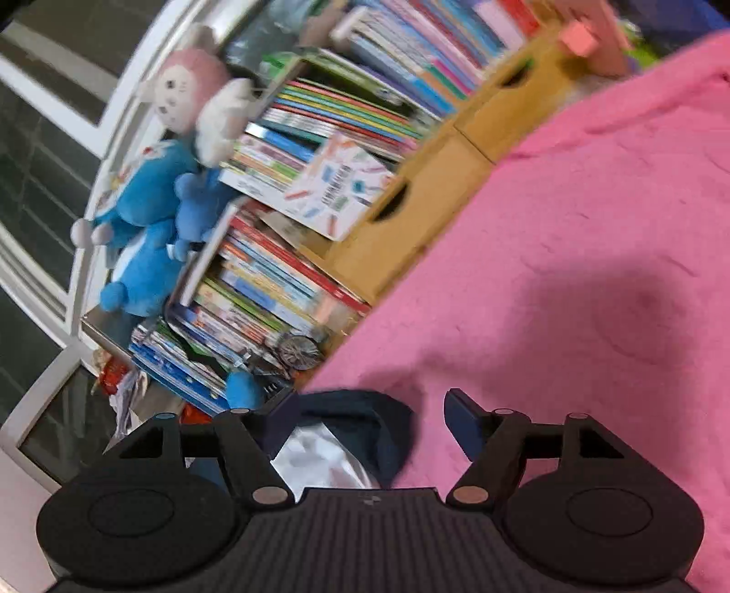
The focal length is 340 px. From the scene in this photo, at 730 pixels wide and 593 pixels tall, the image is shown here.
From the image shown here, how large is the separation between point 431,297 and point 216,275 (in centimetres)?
33.4

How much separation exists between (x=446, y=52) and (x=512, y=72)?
0.258 feet

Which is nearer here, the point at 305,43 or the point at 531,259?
the point at 531,259

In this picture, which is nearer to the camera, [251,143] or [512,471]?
[512,471]

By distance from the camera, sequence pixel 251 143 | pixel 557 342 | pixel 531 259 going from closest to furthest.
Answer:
pixel 557 342 → pixel 531 259 → pixel 251 143

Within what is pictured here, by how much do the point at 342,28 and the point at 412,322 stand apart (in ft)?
1.124

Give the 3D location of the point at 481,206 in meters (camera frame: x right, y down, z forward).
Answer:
(0.112, -0.110, 0.326)

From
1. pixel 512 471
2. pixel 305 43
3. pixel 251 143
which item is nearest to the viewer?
pixel 512 471

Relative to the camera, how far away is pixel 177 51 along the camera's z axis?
360 millimetres

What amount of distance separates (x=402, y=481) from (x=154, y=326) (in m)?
0.494

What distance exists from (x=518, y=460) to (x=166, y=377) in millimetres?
589

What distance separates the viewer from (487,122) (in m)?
0.313

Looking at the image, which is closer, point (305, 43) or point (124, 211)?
point (305, 43)

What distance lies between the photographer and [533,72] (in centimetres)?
27.5

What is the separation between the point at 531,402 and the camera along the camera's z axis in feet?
0.462

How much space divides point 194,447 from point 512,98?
39.9 cm

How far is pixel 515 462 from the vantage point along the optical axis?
6.9cm

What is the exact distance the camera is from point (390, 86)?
342 millimetres

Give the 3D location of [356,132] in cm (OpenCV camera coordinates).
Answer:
(-2.0, -23.2, 39.2)

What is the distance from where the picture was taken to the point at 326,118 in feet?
1.272

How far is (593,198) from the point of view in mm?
179

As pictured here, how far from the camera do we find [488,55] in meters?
0.307

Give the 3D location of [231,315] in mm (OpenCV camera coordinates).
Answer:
(-213, 0, 495)
